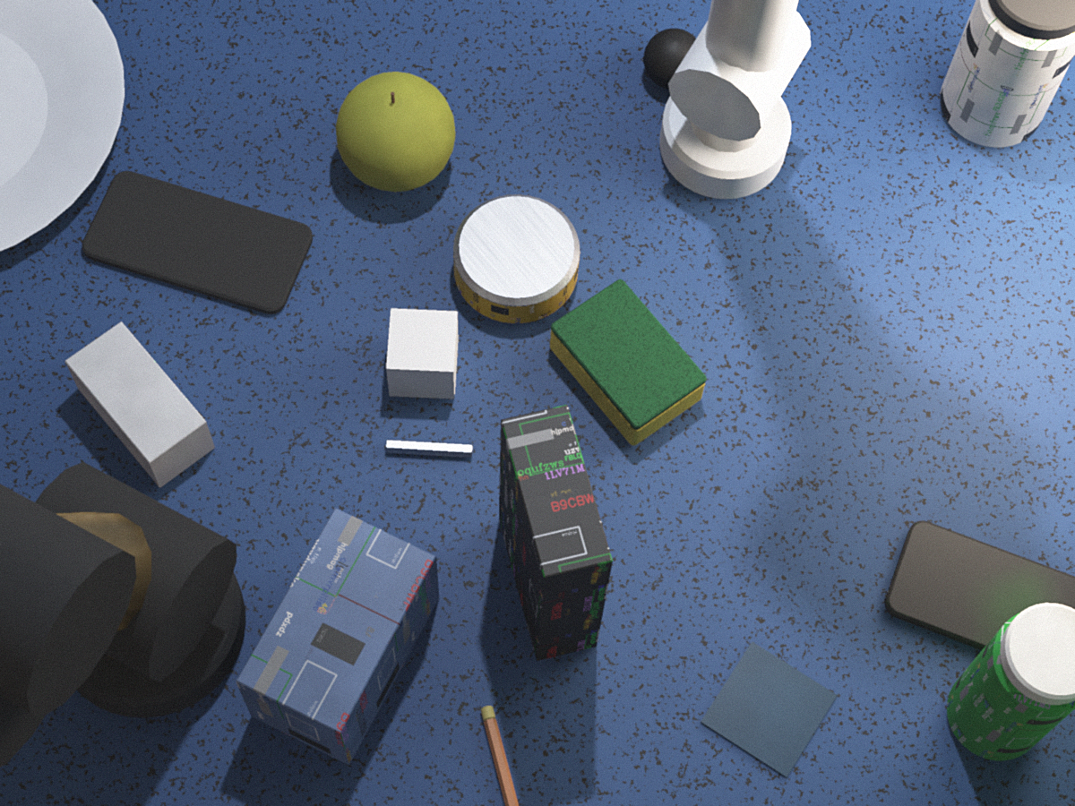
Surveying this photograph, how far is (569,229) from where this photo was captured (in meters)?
1.273

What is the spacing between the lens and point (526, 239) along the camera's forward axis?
126.9cm

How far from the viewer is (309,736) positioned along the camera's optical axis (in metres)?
1.136

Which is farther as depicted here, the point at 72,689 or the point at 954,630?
the point at 954,630

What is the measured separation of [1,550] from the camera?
2.958 ft

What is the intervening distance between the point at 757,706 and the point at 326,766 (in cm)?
26.9

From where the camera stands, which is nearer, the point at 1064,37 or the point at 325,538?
the point at 325,538

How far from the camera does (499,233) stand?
4.168ft

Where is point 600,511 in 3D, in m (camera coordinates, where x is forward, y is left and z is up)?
(1.229, -0.041, -0.071)

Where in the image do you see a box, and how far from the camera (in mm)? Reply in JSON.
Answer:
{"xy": [553, 532], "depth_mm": 1047}

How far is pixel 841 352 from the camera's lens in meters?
1.280

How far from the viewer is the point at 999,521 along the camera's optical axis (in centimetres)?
123.3

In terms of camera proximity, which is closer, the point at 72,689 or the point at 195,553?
the point at 72,689

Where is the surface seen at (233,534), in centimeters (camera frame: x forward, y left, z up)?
(121.6, 19.5, -8.4)

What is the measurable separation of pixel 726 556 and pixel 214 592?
0.331 metres

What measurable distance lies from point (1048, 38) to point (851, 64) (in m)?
0.181

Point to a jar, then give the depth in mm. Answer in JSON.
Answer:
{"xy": [1017, 684], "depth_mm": 1050}

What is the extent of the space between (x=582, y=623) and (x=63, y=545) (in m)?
0.347

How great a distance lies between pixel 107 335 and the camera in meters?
1.223
